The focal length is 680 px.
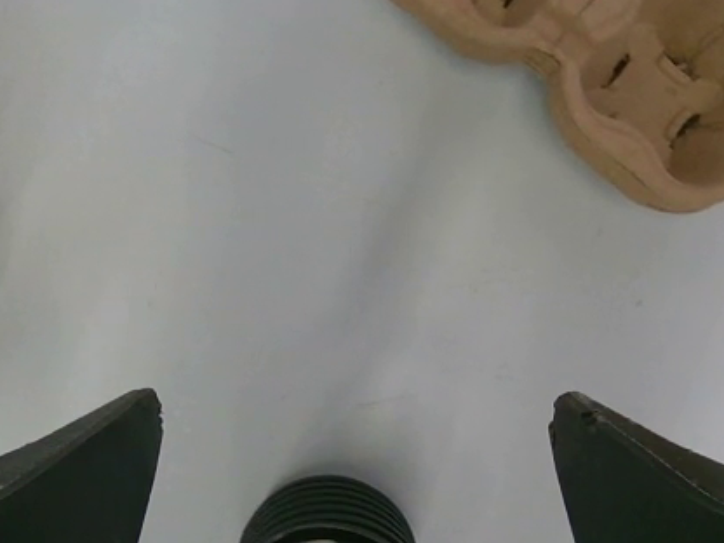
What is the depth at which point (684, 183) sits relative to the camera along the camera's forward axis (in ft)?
0.996

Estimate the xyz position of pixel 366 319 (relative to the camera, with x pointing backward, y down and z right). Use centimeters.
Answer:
(-35.2, 2.5, 0.2)

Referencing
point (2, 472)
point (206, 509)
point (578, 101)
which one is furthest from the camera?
point (206, 509)

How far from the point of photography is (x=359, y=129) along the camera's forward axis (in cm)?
36.0

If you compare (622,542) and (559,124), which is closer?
(622,542)

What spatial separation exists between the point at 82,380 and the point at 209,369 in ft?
0.215

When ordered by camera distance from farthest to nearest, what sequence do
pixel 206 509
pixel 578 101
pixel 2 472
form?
pixel 206 509 → pixel 578 101 → pixel 2 472

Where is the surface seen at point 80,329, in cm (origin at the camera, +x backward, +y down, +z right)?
(-34.7, 3.0, -14.4)

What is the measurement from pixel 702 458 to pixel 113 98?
0.335 metres

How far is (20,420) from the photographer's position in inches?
13.48

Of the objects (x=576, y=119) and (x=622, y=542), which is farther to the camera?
(x=576, y=119)

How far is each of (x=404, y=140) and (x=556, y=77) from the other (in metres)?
0.083

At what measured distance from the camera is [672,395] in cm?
35.6

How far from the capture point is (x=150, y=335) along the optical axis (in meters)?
0.348

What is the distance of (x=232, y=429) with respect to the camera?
0.346 m

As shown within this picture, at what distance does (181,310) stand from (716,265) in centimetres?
28.2

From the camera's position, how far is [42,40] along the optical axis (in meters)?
0.358

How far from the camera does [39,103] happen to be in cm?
35.5

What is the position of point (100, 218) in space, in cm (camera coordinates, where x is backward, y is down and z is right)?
(-35.2, -2.7, -13.5)

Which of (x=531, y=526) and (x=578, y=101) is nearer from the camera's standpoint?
(x=578, y=101)

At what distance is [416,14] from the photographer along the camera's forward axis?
31.9cm

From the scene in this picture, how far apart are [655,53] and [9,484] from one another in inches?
13.69

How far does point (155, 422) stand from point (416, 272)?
224 millimetres
